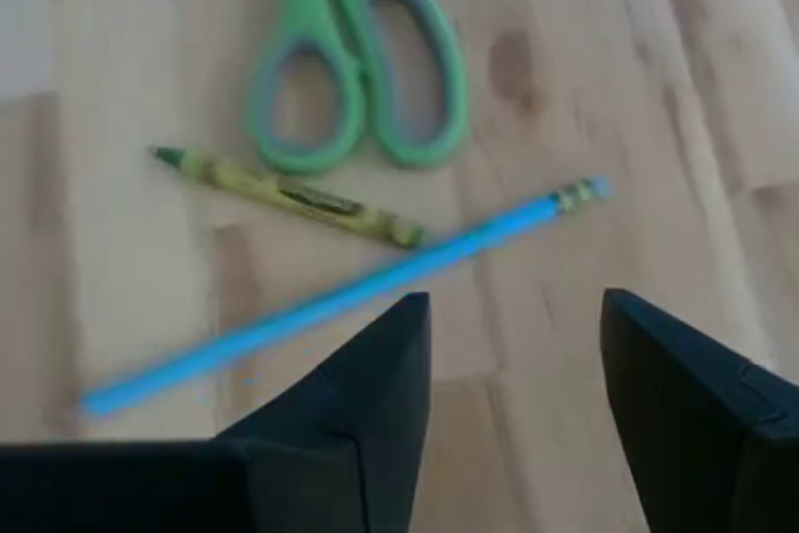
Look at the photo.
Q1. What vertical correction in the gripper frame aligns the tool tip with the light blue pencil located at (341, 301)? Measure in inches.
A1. You'd move 1.4 in down.

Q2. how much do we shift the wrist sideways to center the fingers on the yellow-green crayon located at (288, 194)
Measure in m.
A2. From here, 0.066 m to the left.

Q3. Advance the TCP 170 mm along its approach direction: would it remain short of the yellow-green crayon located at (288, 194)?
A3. No.

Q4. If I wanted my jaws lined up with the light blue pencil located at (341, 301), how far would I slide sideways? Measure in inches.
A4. That's 1.9 in to the left.

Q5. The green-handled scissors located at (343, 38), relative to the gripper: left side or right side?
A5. Confirmed: left.

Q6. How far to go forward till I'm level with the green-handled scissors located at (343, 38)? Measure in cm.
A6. Close to 11.6 cm.

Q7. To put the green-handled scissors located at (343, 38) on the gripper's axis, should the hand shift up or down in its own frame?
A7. Move up.

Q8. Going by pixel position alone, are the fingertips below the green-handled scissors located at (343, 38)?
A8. Yes.

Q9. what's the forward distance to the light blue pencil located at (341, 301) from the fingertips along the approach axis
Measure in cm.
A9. About 6.9 cm, forward only.

